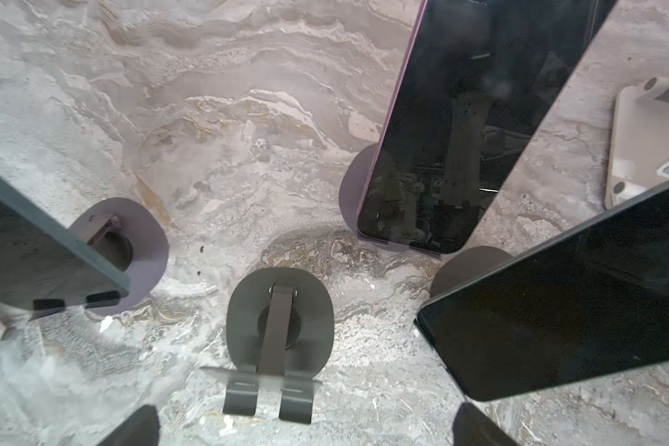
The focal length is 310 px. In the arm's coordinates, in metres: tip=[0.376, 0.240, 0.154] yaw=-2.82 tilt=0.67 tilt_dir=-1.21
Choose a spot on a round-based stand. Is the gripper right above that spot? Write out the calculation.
Round-based stand: at (459, 268)
Going straight down, the gripper lands at: (308, 357)
Gap right in the picture ≈ 0.120 m
Gap up in the picture ≈ 0.062 m
Picture right, in the arm's axes = (cos(yaw), sin(yaw)) = (cos(-2.82), sin(-2.82)) = (-0.949, -0.316)
Picture up, in the arm's axes = (-sin(yaw), cos(yaw)) = (0.316, -0.949)
Move = gap right × picture right + gap up × picture up = 0.120 × (-0.949, -0.316) + 0.062 × (0.316, -0.949) = (-0.094, -0.097) m
Target = tip + move = (0.376, 0.240) + (-0.094, -0.097) = (0.282, 0.143) m
Distance to move = √((-0.094)² + (-0.097)²) = 0.135 m
Lined up (within 0.02 m)? 0.135 ≥ 0.02, so no
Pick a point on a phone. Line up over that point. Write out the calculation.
Phone: at (641, 289)
Going straight down, the gripper lands at: (308, 357)
Gap right in the picture ≈ 0.157 m
Gap up in the picture ≈ 0.041 m
Picture right, in the arm's axes = (cos(yaw), sin(yaw)) = (cos(-2.82), sin(-2.82)) = (-0.949, -0.316)
Picture up, in the arm's axes = (-sin(yaw), cos(yaw)) = (0.316, -0.949)
Move = gap right × picture right + gap up × picture up = 0.157 × (-0.949, -0.316) + 0.041 × (0.316, -0.949) = (-0.136, -0.089) m
Target = tip + move = (0.376, 0.240) + (-0.136, -0.089) = (0.240, 0.151) m
Distance to move = √((-0.136)² + (-0.089)²) = 0.163 m
Lined up before the move (within 0.02 m)? 0.163 ≥ 0.02, so no
